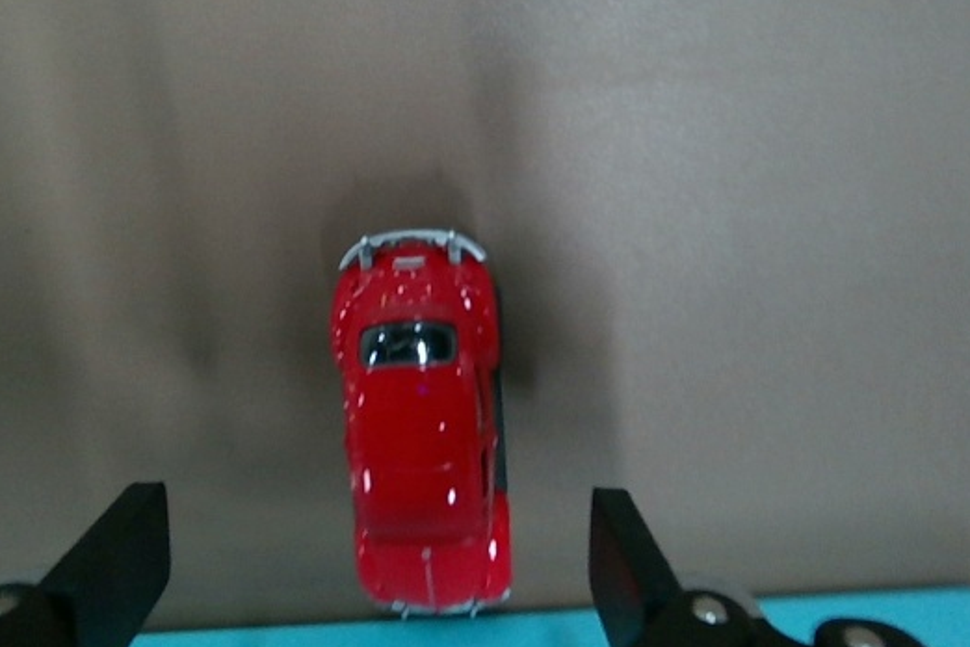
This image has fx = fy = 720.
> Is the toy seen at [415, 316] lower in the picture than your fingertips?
No.
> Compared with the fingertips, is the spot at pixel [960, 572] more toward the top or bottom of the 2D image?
Bottom.
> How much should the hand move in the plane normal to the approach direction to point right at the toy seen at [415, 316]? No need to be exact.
Right: 7 millimetres / up: 42 millimetres.
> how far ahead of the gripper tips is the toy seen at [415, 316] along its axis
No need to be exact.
Roughly 11 millimetres.
